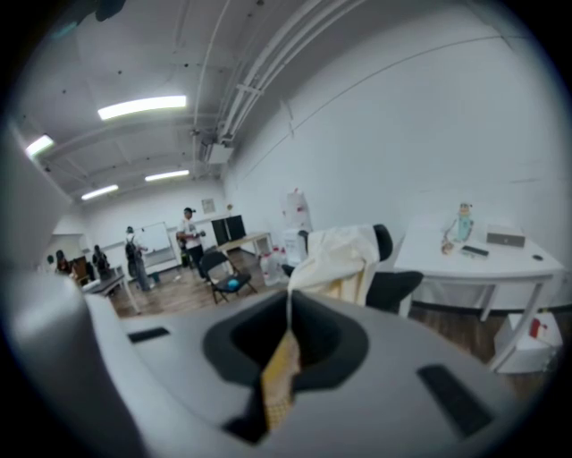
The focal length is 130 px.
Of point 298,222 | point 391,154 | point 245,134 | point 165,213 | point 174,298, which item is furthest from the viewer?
point 165,213

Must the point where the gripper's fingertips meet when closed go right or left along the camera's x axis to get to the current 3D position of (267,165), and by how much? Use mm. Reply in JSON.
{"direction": "left", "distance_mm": 381}

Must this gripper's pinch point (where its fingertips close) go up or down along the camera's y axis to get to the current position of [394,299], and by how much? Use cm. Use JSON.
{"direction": "down", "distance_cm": 21.2}

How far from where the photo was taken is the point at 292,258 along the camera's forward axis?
176.7cm

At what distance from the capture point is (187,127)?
2.072 m

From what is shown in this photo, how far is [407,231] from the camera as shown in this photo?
2.886 feet

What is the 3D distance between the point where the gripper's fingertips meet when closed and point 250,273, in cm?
292.4

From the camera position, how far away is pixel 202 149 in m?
2.624

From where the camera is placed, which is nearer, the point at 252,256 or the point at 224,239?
the point at 224,239

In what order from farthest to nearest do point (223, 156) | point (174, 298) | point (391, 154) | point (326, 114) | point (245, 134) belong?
point (223, 156)
point (245, 134)
point (174, 298)
point (326, 114)
point (391, 154)

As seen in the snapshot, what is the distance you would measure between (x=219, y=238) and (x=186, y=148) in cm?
297.9

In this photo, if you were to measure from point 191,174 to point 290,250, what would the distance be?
4.859 m

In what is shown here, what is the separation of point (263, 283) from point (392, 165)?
246.0 centimetres

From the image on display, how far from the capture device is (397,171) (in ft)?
2.805

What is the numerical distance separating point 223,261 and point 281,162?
170.8 centimetres

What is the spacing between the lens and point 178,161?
10.815 feet

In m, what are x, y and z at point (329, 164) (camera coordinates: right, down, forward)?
(0.430, -0.647, 1.338)

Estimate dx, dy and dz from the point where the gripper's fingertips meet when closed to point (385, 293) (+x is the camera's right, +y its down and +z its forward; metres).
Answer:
(0.323, 0.176, 0.248)

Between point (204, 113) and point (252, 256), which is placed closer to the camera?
point (204, 113)

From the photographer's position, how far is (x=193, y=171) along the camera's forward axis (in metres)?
3.909

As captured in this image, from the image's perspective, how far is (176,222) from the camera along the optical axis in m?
3.951

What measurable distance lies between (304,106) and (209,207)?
15.468 ft

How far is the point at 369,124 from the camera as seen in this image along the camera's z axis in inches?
35.40

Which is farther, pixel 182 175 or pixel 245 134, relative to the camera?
pixel 182 175

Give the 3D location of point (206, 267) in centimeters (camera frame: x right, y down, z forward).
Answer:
(-103.9, 54.0, 149.0)

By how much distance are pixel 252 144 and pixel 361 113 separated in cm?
226.6

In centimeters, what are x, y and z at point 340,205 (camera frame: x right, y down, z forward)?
(54.2, -20.3, 137.0)
